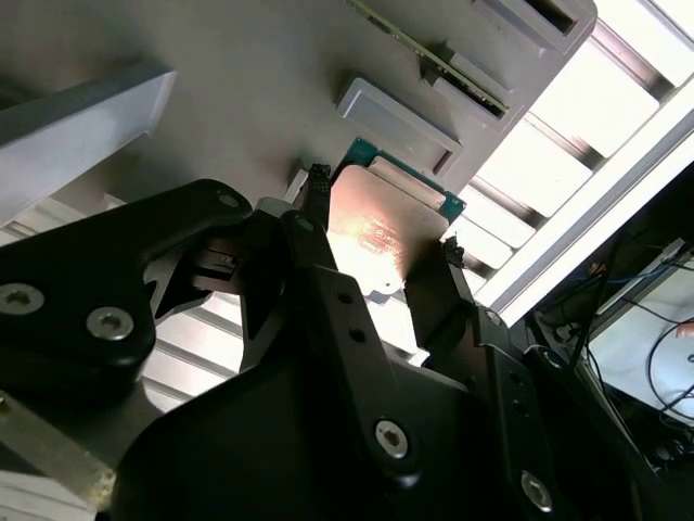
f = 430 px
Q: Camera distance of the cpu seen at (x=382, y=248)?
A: Approximately 150 millimeters.
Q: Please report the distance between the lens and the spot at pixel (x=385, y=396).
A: Approximately 69 millimeters.
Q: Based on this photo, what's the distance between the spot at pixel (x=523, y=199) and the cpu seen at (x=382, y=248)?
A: Approximately 113 millimeters.
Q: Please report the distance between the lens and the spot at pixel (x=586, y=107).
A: Approximately 199 millimeters.
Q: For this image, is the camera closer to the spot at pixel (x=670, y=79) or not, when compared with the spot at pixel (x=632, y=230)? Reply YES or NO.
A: YES.
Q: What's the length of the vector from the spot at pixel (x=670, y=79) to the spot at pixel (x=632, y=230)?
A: Approximately 1171 millimeters.
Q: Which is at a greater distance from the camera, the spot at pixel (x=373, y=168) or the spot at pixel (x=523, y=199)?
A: The spot at pixel (x=523, y=199).
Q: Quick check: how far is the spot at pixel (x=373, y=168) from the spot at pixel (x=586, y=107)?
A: Approximately 128 millimeters.
